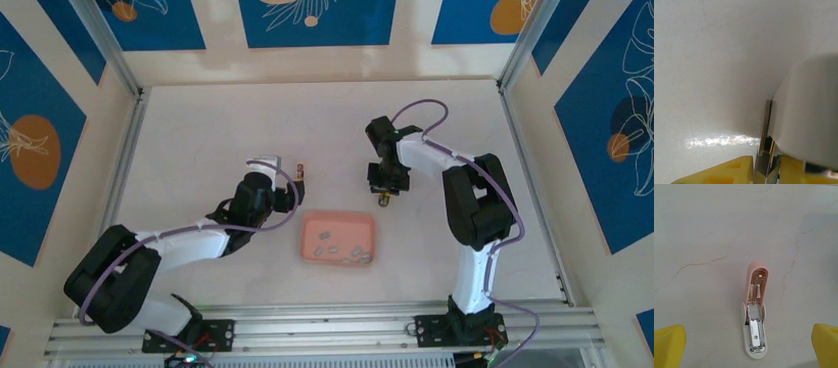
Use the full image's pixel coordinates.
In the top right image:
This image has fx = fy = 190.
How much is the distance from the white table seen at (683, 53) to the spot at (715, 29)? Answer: 0.8 in
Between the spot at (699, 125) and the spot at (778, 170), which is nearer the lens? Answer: the spot at (778, 170)
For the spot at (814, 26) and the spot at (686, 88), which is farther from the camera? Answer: the spot at (686, 88)
